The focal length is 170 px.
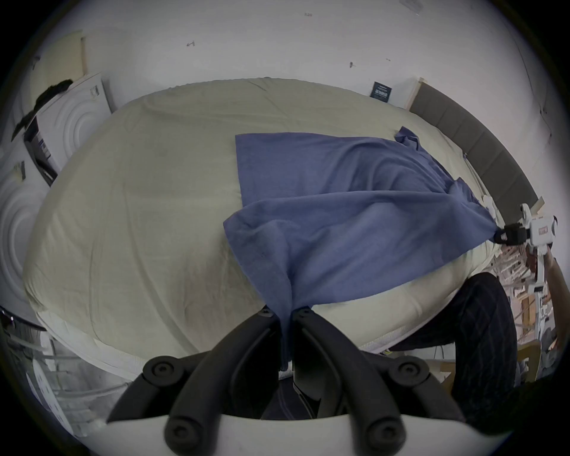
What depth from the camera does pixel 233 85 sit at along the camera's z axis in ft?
1.726

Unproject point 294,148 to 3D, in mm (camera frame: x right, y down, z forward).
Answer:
(17, -144, 280)

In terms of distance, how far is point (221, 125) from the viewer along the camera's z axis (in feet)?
1.014

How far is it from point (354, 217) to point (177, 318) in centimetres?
23.2

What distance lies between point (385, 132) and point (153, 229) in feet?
2.089

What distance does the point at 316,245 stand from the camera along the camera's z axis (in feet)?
0.577

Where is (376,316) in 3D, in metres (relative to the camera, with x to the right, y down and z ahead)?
(0.104, 0.100, 0.157)

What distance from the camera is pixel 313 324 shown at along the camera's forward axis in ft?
0.247

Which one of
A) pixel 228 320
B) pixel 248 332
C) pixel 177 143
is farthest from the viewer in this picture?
pixel 177 143

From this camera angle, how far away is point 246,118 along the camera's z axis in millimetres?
336

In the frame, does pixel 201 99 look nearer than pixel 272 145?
No

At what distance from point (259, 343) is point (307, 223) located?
0.477ft

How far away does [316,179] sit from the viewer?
0.246 meters

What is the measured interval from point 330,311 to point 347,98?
84.9 cm

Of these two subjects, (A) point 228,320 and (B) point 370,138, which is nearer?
(A) point 228,320

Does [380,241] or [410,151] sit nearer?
[380,241]

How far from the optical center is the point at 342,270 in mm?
165

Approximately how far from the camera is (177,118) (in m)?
0.327

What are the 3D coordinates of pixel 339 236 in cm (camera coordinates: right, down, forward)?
(6.0, 0.9, 18.0)

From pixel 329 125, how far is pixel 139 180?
0.432 meters

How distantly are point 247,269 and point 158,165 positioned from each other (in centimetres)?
25.6

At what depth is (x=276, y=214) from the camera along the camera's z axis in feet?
0.618

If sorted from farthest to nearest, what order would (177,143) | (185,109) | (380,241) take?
(185,109), (177,143), (380,241)
